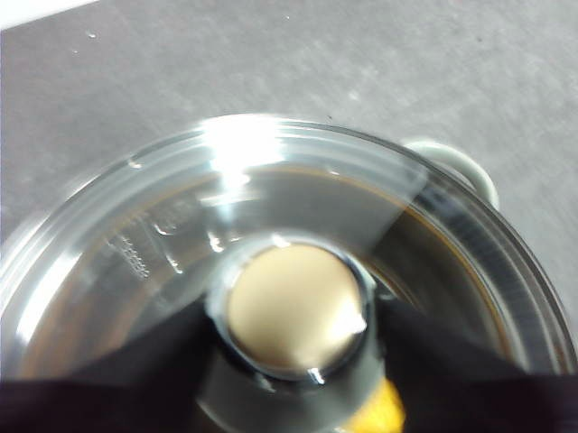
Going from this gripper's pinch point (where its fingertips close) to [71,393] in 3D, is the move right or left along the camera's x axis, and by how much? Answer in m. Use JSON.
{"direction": "left", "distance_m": 0.032}

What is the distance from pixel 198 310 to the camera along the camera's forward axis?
4.38 inches

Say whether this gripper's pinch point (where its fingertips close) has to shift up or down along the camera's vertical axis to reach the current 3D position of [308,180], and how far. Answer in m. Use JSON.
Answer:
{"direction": "up", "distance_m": 0.046}

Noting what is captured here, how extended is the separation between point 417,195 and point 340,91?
9.53 inches

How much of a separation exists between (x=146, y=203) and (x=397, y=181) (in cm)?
12.9

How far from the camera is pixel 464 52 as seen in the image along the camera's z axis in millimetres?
467

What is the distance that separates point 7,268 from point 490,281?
216 millimetres

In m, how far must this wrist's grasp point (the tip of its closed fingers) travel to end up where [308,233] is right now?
0.098

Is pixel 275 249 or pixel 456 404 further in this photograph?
pixel 275 249

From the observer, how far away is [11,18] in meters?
0.438

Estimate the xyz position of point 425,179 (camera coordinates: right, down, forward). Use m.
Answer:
(0.068, -0.020, 0.215)

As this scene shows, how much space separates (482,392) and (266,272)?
0.219 ft

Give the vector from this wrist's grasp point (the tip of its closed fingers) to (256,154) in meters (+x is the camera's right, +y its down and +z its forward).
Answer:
(-0.020, -0.059, 0.080)

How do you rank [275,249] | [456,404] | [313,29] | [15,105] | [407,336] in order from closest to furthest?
[456,404] → [407,336] → [275,249] → [15,105] → [313,29]

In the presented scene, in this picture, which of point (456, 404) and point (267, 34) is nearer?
point (456, 404)

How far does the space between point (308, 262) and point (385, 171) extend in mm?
110

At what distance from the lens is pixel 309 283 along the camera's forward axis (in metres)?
0.121

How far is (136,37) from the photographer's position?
0.446m

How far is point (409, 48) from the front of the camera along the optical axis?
46.6cm

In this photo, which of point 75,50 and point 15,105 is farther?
point 75,50

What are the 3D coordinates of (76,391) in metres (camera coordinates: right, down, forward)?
(-0.032, 0.026, 0.061)

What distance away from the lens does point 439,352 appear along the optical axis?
0.288 feet

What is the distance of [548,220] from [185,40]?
0.404 meters

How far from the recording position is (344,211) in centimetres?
22.6

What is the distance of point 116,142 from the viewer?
0.374 m

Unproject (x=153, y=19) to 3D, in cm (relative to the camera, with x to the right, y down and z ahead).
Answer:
(-16.0, -22.3, 46.3)

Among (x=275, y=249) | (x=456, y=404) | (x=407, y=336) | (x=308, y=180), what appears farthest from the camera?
(x=308, y=180)
